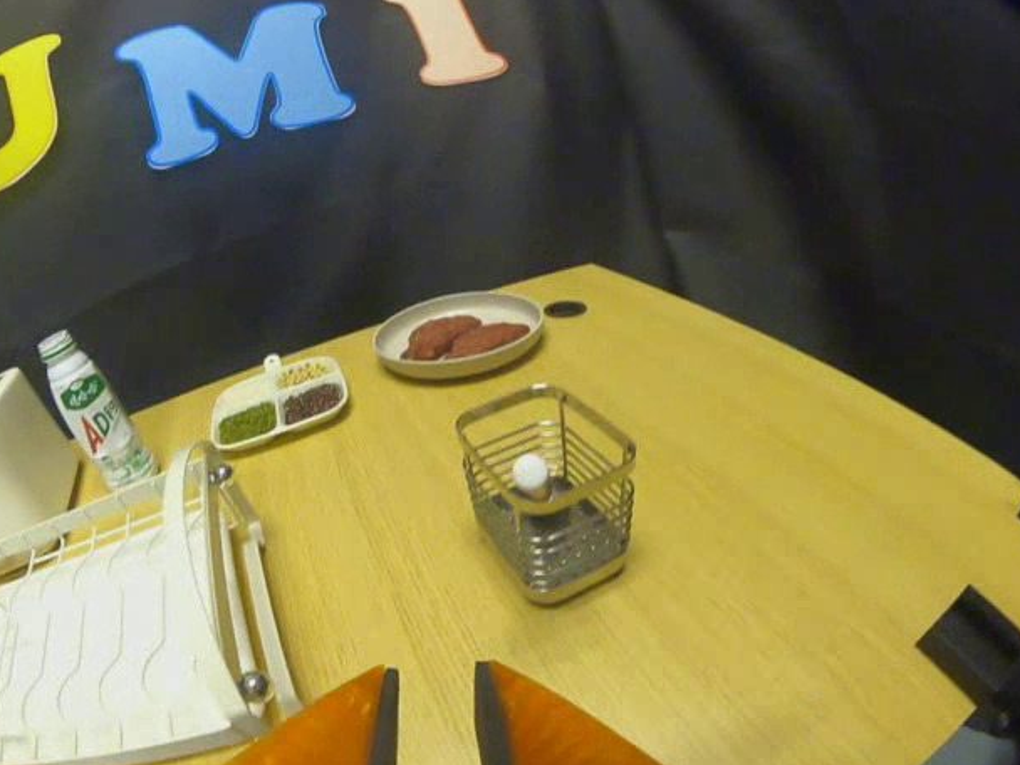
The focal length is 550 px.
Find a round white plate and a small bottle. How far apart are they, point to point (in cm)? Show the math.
Round white plate: pixel (499, 307), depth ≈ 69.1 cm
Small bottle: pixel (89, 405), depth ≈ 44.0 cm
Difference across the image ≈ 44.0 cm
Depth difference = 69.1 - 44.0 = 25.1 cm
Total distance = sqrt(difference across the image^2 + depth difference^2) = sqrt(44.0^2 + 25.1^2) = 50.7 cm
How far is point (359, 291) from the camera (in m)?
0.88
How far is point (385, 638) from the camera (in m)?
0.31
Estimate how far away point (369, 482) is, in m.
0.46
